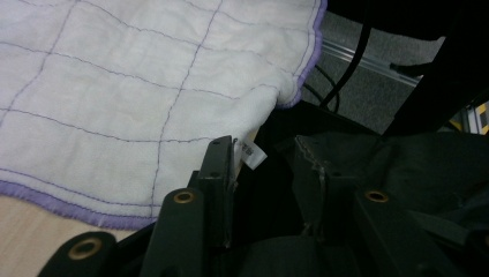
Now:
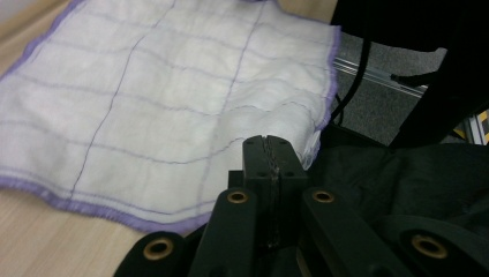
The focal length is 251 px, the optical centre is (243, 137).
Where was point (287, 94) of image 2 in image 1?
[261, 62]
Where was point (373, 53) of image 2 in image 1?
[373, 41]
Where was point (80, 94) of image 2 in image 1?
[3, 50]
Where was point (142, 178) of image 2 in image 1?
[68, 154]
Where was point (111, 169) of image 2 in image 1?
[29, 141]
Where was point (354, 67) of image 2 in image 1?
[352, 54]
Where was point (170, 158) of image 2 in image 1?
[107, 132]
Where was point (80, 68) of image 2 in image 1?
[7, 21]
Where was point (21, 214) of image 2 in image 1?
out of view
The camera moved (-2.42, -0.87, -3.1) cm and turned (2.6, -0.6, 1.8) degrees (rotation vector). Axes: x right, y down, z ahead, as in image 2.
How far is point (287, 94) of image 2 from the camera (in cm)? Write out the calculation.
In image 1: (261, 62)
Lens distortion: small
Without the rotation = (261, 62) rotated by (-2.6, 0.6, -1.8) degrees = (261, 74)
Shift in x = 261 - 287 = -26 px
Pixels from centre = 261 - 243 = 18 px
Depth = (focal length * move right - pixels from centre * move ahead) / shift = (251 * (-2.42) - 18 * (-3.1)) / (-26) = (-607.42 - (-55.8)) / (-26) = -551.62 / (-26) = 21.2 cm
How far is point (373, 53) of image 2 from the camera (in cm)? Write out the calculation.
In image 1: (373, 41)
Lens distortion: small
Without the rotation = (373, 41) rotated by (-2.6, 0.6, -1.8) degrees = (371, 49)
Shift in y = 49 - 53 = -4 px, too small to triangulate
Estimated depth: about 119.9 cm
